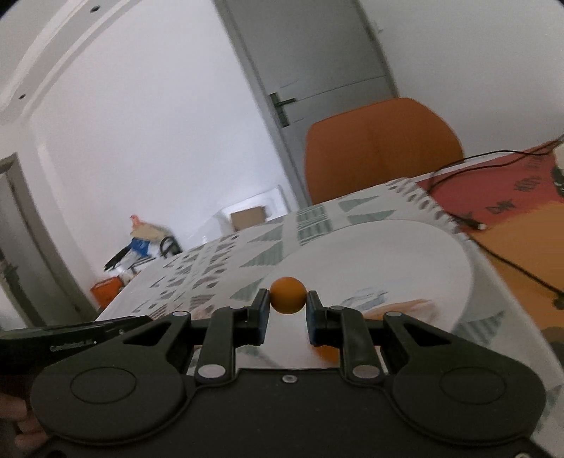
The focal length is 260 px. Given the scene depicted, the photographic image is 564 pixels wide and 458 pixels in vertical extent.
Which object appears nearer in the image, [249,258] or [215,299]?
[215,299]

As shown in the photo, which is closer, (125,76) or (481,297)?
(481,297)

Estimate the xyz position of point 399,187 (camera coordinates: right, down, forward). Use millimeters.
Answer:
(202, -85, 455)

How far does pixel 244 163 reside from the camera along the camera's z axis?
1693 millimetres

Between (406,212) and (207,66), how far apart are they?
65.81 inches

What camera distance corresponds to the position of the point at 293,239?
1.396ft

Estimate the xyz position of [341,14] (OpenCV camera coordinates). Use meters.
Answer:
(0.328, -1.412, 1.231)

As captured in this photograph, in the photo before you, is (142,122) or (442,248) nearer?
(442,248)

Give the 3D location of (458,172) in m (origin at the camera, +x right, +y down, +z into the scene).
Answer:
(0.325, -0.118, 0.426)

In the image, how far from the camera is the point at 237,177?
173.4 centimetres

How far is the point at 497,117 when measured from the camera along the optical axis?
63.3 centimetres

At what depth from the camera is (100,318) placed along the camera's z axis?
445 mm

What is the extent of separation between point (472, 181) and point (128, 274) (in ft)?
7.63

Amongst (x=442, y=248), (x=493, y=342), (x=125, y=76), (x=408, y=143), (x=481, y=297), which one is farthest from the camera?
(x=125, y=76)

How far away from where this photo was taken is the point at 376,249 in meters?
0.28

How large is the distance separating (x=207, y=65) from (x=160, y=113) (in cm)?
47.6

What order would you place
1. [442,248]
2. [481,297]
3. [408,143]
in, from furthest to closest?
[408,143]
[442,248]
[481,297]

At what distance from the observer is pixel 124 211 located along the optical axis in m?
1.88

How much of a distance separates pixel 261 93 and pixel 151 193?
1.11 m

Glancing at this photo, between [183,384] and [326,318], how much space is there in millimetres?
63

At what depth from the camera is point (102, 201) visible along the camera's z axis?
184.3cm

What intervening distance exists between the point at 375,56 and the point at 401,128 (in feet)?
3.50

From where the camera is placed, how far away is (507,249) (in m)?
0.21
